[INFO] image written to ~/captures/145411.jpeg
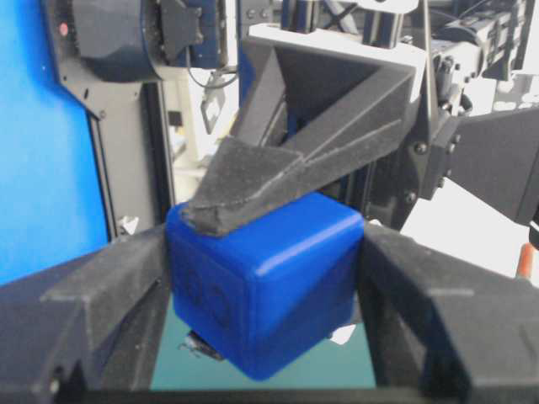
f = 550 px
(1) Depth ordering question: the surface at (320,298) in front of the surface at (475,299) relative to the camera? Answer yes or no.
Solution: no
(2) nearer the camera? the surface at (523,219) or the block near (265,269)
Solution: block near (265,269)
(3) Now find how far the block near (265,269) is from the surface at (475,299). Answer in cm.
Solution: 5
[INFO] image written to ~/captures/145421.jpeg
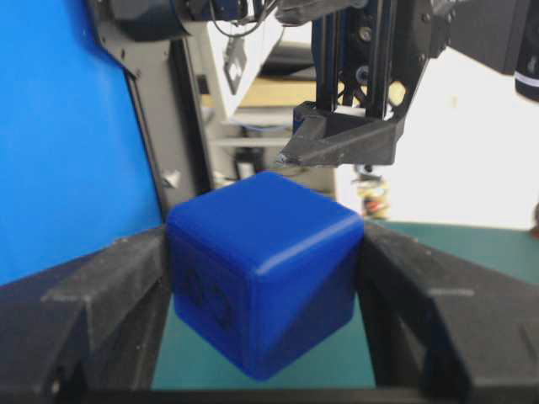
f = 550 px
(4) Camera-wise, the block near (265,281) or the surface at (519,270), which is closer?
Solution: block near (265,281)
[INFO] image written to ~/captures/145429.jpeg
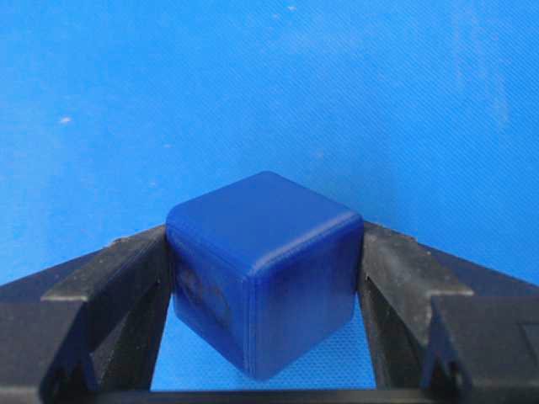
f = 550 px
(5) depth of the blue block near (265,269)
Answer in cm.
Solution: 12
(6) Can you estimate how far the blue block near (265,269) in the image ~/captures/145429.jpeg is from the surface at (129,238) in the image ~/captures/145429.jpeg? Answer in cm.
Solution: 4
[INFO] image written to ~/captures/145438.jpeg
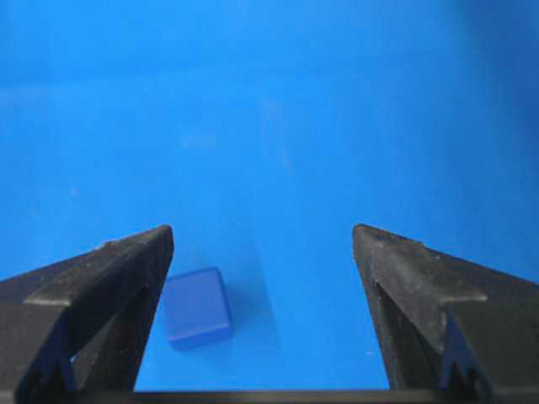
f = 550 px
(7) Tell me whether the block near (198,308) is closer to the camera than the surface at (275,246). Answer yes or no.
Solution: yes
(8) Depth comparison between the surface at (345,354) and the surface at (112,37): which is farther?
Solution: surface at (112,37)
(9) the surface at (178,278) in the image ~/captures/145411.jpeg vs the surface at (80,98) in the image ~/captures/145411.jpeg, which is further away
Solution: surface at (80,98) in the image ~/captures/145411.jpeg
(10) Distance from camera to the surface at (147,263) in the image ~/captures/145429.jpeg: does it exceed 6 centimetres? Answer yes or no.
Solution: yes
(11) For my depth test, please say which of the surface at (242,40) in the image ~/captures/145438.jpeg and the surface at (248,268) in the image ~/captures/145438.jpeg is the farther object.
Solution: surface at (242,40) in the image ~/captures/145438.jpeg
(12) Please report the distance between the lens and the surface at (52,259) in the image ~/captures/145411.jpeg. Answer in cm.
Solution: 56
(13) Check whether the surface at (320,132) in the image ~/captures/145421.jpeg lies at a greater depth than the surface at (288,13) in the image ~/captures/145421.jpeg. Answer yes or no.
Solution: yes
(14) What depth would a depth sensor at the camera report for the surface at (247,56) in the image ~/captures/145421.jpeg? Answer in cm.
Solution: 116
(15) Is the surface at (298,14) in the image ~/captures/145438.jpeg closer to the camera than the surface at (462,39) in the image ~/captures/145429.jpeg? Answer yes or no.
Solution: no
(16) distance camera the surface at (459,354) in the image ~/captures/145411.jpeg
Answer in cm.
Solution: 8
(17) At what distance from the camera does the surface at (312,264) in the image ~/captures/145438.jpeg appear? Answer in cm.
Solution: 38
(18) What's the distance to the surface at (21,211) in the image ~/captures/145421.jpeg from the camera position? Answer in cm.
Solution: 50
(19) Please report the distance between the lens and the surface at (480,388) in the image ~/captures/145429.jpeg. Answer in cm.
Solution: 8
